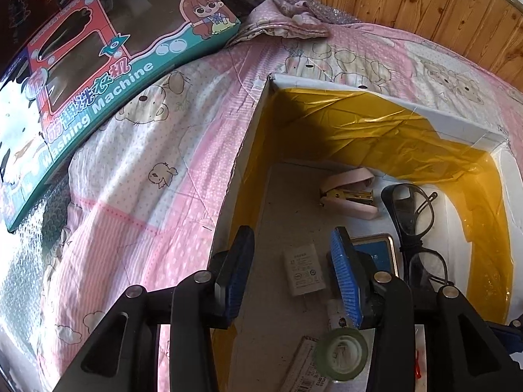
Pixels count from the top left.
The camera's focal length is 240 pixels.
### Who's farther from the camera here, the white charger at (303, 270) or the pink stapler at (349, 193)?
pink stapler

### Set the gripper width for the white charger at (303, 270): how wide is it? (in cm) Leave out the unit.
3.0

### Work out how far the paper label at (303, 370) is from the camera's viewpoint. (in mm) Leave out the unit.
149

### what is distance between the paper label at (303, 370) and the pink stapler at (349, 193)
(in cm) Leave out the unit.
17.5

